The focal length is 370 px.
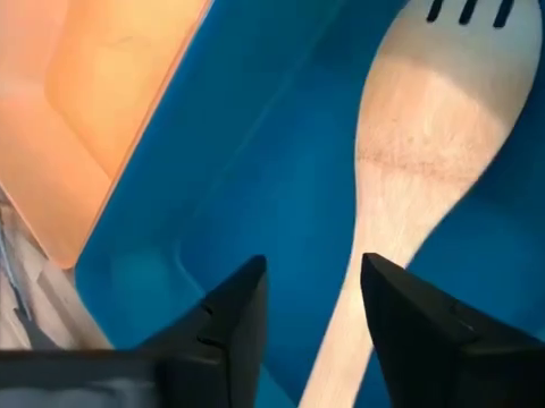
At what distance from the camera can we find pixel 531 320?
0.485 feet

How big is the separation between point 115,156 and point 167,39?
3.74 inches

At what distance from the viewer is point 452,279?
0.16 metres

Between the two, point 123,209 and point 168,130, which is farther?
point 123,209

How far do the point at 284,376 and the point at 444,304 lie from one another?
173 mm

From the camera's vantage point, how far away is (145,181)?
0.609 ft

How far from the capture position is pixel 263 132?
20.1cm

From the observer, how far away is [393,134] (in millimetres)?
134

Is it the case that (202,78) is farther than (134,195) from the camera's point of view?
No

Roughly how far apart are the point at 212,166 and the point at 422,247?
0.395ft

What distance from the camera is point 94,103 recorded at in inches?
10.82

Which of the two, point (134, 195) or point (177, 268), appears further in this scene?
point (177, 268)

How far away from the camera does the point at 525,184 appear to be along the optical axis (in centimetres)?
14.0

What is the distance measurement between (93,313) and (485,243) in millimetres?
199

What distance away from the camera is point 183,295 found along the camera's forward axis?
23.9 centimetres

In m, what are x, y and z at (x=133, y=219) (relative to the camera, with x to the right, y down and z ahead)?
(-0.076, 0.008, 0.205)

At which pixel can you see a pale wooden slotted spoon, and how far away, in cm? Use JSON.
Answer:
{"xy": [432, 149], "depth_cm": 12.9}

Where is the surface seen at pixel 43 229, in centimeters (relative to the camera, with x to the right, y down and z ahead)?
(-13.8, 1.5, 22.4)
